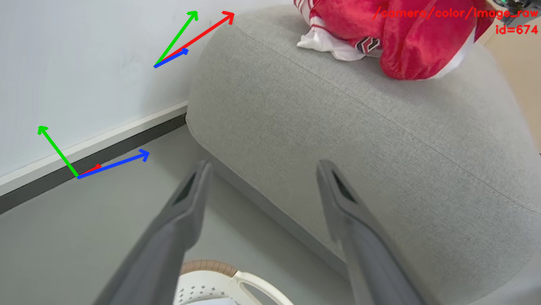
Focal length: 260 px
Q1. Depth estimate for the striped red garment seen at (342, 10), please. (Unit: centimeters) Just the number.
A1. 32.6

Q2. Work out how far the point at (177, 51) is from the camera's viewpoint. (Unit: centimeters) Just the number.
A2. 50.1

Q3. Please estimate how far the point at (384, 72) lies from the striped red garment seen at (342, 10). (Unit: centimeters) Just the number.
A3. 10.1

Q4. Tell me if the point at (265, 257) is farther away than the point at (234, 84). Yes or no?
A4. Yes

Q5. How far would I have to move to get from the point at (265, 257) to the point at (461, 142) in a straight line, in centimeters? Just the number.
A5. 35.9

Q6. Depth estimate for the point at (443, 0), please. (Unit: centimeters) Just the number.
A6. 31.4

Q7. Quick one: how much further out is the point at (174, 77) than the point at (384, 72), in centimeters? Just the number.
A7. 17.7

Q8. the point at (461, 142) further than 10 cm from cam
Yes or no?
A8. Yes

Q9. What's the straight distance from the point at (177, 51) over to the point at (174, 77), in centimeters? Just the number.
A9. 6.0

